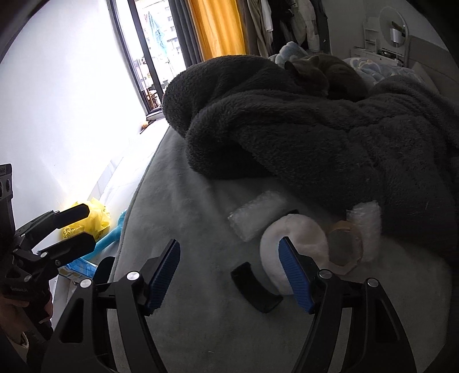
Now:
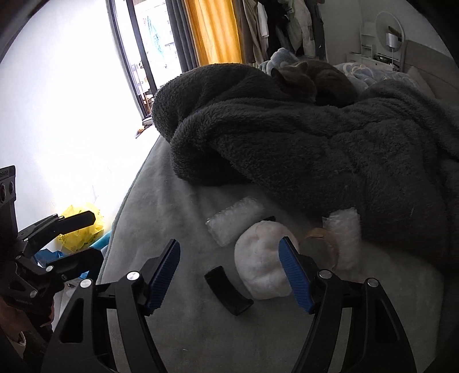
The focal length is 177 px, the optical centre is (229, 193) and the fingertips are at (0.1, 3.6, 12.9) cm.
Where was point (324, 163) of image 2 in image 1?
[345, 156]
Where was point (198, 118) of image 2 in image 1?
[217, 108]
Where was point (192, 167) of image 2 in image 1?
[210, 160]
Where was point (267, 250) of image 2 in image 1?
[299, 243]
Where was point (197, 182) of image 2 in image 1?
[213, 176]
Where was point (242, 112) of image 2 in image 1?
[265, 103]
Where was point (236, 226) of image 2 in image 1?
[260, 220]
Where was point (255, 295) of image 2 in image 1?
[283, 291]
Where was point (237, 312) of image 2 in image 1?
[266, 309]
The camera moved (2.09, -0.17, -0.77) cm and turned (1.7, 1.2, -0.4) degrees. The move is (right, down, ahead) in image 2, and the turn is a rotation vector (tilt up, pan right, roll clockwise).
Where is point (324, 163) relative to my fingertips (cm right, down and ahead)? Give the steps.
In image 1: (345, 156)
Lens distortion: too large to triangulate
Depth ≈ 17.3 cm
Right of the camera ≈ 10.5 cm
Down from the camera ≈ -3.3 cm
From the fingertips = (right, down, depth) - fingertips = (10.5, -3.3, 17.3) - (0.1, 3.6, 12.9) = (10.4, -6.9, 4.4) cm
Is that point where the fingertips would close? no
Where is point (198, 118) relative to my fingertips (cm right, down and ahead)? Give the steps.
In image 1: (217, 108)
Lens distortion: too large to triangulate
Depth ≈ 19.5 cm
Right of the camera ≈ -3.7 cm
Down from the camera ≈ -9.0 cm
From the fingertips = (right, down, depth) - fingertips = (-3.7, -9.0, 19.5) - (0.1, 3.6, 12.9) = (-3.8, -12.6, 6.6) cm
Is that point where the fingertips would close? no
